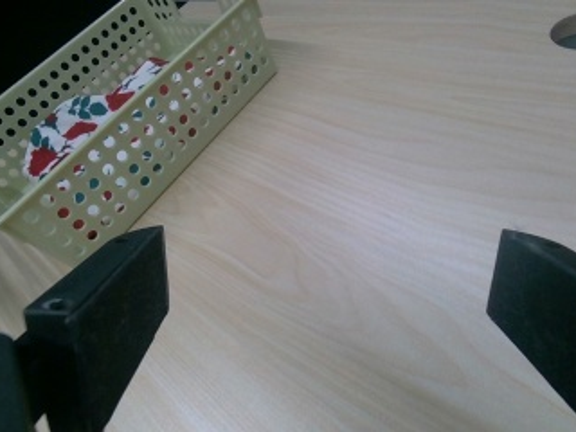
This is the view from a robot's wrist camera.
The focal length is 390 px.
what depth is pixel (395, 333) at Estimated at 209 mm.
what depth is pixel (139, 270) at Estimated at 81 mm.
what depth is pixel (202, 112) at Estimated at 350 mm.
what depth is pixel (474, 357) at Estimated at 189 mm.
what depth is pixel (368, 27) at Estimated at 400 mm.
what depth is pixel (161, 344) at Estimated at 256 mm.
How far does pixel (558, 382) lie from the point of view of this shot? The depth is 68 mm.
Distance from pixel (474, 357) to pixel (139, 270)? My estimate is 173 mm.
